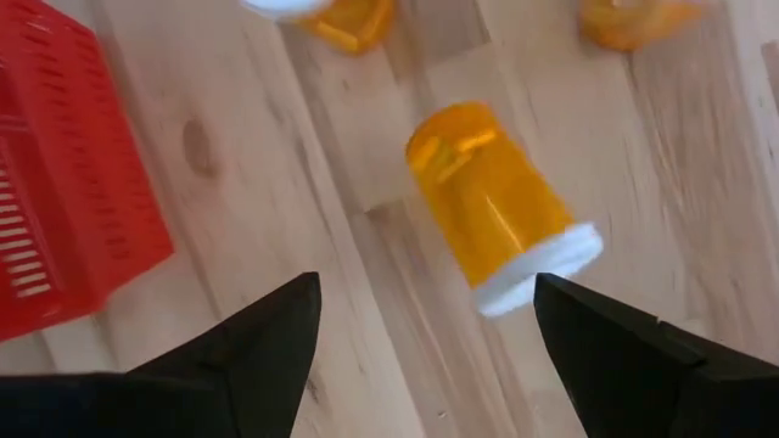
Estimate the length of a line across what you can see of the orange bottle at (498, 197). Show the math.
Real span ≈ 3.8 cm
Edge pixels: (443, 233), (537, 173)
Span in pixels = √((537 - 443)² + (233 - 173)²) = 112 px
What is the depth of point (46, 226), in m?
0.15
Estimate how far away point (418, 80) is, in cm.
17.4
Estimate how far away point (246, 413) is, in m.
0.07
